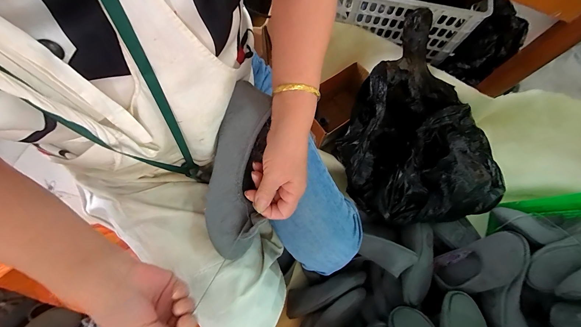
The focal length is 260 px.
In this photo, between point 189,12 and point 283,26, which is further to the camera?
point 283,26

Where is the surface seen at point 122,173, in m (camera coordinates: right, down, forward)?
(-0.224, 0.013, 0.345)

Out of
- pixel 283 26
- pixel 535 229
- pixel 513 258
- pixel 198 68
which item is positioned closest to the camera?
pixel 198 68

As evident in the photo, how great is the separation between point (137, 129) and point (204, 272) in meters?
0.211

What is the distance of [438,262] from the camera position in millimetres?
715

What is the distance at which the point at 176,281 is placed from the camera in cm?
32.2

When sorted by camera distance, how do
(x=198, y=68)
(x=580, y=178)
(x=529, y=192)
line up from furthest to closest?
1. (x=580, y=178)
2. (x=529, y=192)
3. (x=198, y=68)

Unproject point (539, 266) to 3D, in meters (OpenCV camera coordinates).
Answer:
(0.555, 0.229, 0.580)

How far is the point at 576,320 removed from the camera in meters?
0.497

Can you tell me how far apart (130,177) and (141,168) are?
0.031 metres

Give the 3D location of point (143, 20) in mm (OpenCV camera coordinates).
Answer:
(-100, -97, 177)

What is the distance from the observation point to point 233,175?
34.0 cm

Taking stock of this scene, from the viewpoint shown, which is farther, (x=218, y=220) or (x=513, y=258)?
(x=513, y=258)

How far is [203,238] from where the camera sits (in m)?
0.374

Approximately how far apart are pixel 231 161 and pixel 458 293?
1.940ft

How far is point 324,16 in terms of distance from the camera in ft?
0.964

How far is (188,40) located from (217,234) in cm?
23.1

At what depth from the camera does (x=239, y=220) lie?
350mm

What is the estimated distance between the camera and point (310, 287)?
72.8cm

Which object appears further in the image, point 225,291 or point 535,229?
point 535,229

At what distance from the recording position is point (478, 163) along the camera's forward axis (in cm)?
67.4

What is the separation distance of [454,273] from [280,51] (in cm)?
70.9

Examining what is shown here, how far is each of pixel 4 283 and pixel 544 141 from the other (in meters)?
1.566
